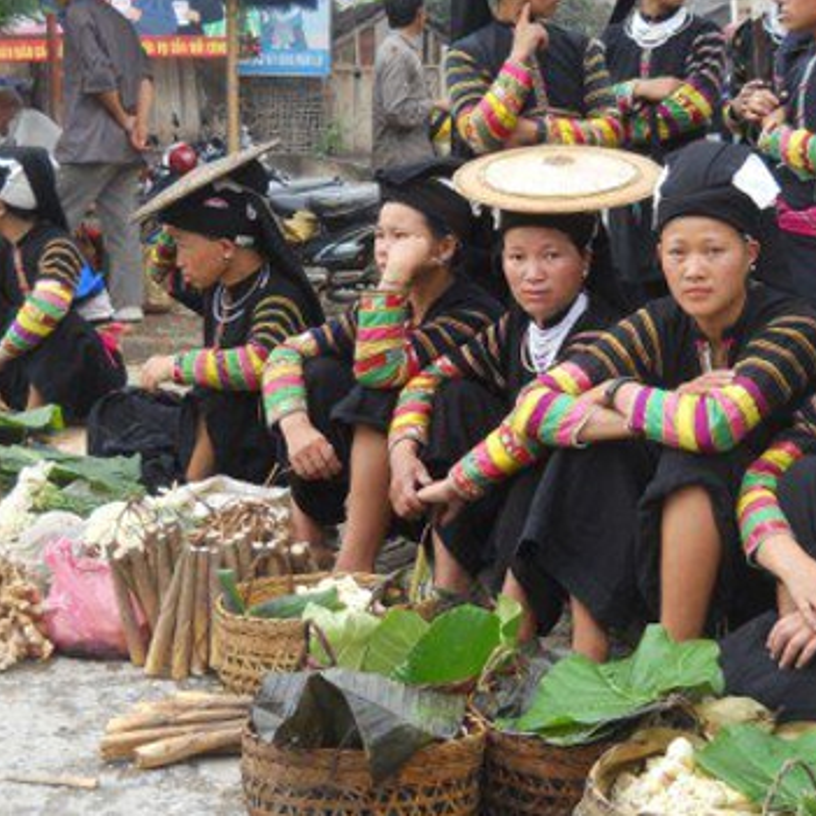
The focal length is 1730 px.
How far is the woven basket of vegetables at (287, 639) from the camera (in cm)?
366.8
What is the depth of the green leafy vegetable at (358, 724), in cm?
296.7
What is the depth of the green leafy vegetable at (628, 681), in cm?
303.5
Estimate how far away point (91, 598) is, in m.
4.309
